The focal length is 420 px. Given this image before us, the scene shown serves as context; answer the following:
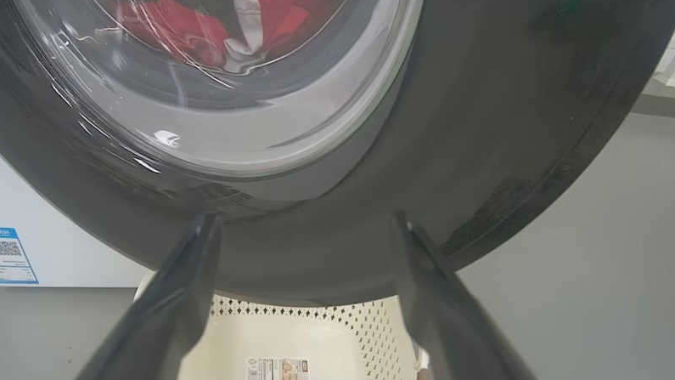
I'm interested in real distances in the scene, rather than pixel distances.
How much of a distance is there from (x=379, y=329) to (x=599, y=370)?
14.26 inches

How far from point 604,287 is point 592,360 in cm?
17.9

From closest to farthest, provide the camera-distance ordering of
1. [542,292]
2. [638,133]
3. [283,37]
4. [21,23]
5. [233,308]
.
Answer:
[21,23]
[283,37]
[233,308]
[542,292]
[638,133]

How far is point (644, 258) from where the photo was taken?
0.859 m

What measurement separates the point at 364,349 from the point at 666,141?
1.315 meters

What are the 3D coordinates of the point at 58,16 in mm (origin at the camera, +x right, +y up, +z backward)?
(-241, 150, -333)

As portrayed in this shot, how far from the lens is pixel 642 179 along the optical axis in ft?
3.657

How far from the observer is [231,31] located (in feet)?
1.400

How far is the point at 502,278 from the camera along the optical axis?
2.407ft

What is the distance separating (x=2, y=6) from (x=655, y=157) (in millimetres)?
1496

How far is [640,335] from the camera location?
698 mm

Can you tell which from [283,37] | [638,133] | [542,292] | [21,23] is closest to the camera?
[21,23]

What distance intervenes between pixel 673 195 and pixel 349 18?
109.3 centimetres

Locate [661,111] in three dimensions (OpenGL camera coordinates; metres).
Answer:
(1.133, 0.274, -1.496)

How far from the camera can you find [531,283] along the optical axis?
739 millimetres

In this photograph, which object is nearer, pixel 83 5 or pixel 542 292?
pixel 83 5

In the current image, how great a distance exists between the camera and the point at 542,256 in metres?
0.802

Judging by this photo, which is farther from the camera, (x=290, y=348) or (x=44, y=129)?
(x=290, y=348)

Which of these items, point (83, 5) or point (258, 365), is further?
point (258, 365)

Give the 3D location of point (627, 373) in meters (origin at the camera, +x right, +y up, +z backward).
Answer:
(0.429, -0.273, -0.633)

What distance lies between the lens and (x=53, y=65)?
0.319 m

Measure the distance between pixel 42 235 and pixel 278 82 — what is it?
0.333m

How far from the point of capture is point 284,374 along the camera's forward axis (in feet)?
1.704
